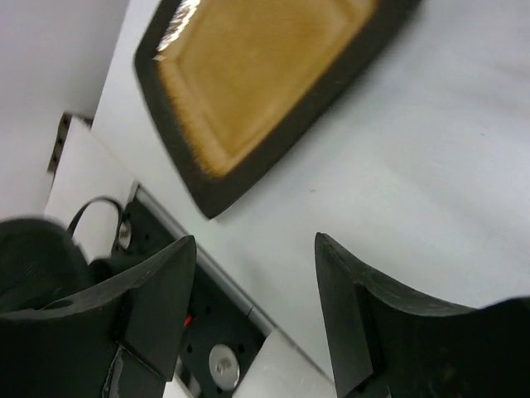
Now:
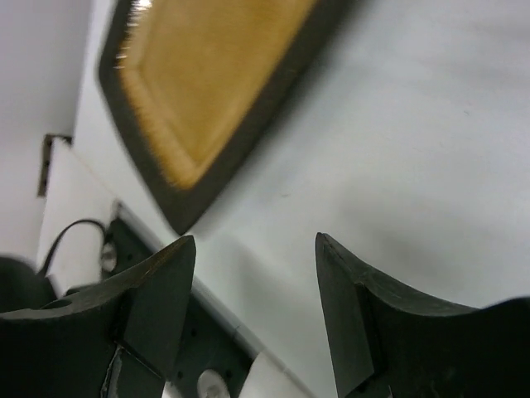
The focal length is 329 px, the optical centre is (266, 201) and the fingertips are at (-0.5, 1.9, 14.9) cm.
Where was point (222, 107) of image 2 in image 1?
[261, 107]
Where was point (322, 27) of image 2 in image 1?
[367, 49]
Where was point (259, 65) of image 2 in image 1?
[302, 74]
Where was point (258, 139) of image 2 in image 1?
[298, 138]
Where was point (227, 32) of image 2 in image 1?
[272, 41]
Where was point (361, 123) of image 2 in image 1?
[389, 134]
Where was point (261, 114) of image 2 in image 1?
[302, 117]
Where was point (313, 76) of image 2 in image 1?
[351, 90]
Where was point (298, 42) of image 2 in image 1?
[344, 59]
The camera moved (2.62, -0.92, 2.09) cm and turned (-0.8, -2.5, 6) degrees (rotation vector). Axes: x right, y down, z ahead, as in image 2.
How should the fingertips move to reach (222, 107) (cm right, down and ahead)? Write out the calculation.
Same point in image 1: (261, 107)
Lens distortion: small
Corrected for the turn = (261, 107) rotated by (0.8, 2.5, -6) degrees = (265, 102)
Shift in x = 265 − 222 = 43 px
Pixels from centre = 265 − 266 = -1 px
Depth = (focal length × move right − pixels from centre × move ahead) ÷ shift = (329 × 2.62 − (-1) × 2.09) ÷ 43 = (861.98 − (-2.09)) ÷ 43 = 864.07 ÷ 43 = 20.1 cm
Right of the camera = (x − centre x) × depth ÷ focal length = (222 − 266) × 20.1 ÷ 329 = -2.7 cm
Down from the camera = (y − centre y) × depth ÷ focal length = (107 − 201) × 20.1 ÷ 329 = -5.7 cm
From the fingertips = (right, down, depth) − fingertips = (-2.7, -5.7, 20.1) − (-0.5, 1.9, 14.9) = (-2.2, -7.6, 5.2) cm
If I closed now, would that point be between the fingertips? no
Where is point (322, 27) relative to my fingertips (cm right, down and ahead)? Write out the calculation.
Same point in image 1: (367, 49)
Lens distortion: small
Corrected for the turn = (367, 49) rotated by (0.8, 2.5, -6) degrees = (367, 31)
Shift in x = 367 − 322 = 45 px
Pixels from centre = 367 − 266 = 101 px
Depth = (focal length × move right − pixels from centre × move ahead) ÷ shift = (329 × 2.62 − 101 × 2.09) ÷ 45 = (861.98 − 211.09) ÷ 45 = 650.89 ÷ 45 = 14.5 cm
Right of the camera = (x − centre x) × depth ÷ focal length = (322 − 266) × 14.5 ÷ 329 = 2.5 cm
Down from the camera = (y − centre y) × depth ÷ focal length = (27 − 201) × 14.5 ÷ 329 = -7.7 cm
From the fingertips = (right, down, depth) − fingertips = (2.5, -7.7, 14.5) − (-0.5, 1.9, 14.9) = (3.0, -9.6, -0.4) cm
If I closed now, would that point be between the fingertips? no
